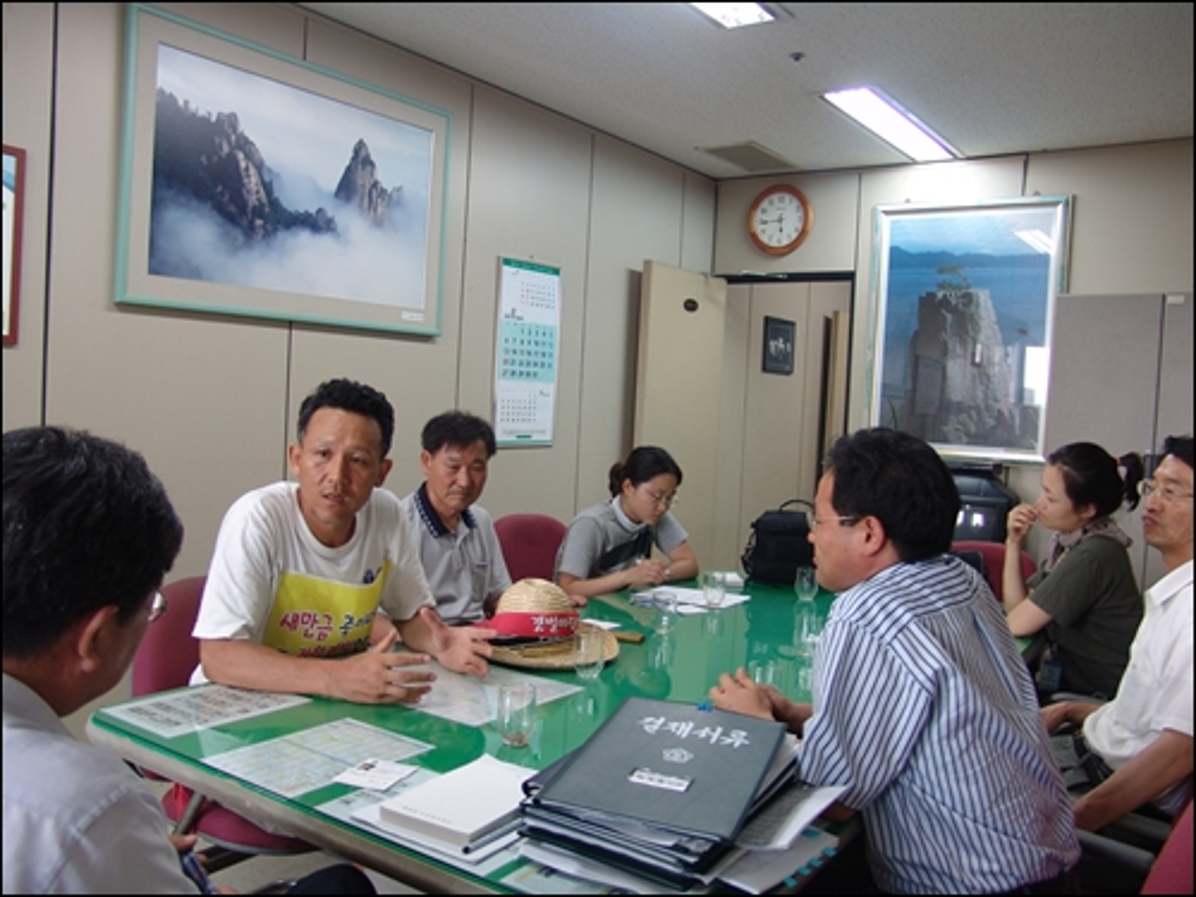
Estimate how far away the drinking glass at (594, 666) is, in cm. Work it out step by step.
Edges: (596, 631), (588, 681)
Physical size ≈ 11.5 cm
Apparent size = √((596 - 588)² + (681 - 631)²) = 51 px
Focal length ≈ 910 px
Depth = focal length · physical size / apparent size = 910 · 11.5 / 51 = 205.2 cm
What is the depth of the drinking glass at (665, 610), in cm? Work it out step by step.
Edges: (664, 588), (667, 634)
Physical size ≈ 14.3 cm
Apparent size = √((667 - 664)² + (634 - 588)²) = 46 px
Depth = focal length · physical size / apparent size = 910 · 14.3 / 46 = 282.9 cm
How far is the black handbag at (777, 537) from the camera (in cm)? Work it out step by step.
Edges: (790, 498), (790, 586)
Physical size ≈ 32.3 cm
Apparent size = 586 - 498 = 88 px
Depth = focal length · physical size / apparent size = 910 · 32.3 / 88 = 334.0 cm
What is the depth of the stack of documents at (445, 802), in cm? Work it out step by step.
Edges: (385, 833), (533, 770)
Physical size ≈ 21.9 cm
Apparent size = √((533 - 385)² + (833 - 770)²) = 161 px
Depth = focal length · physical size / apparent size = 910 · 21.9 / 161 = 123.8 cm
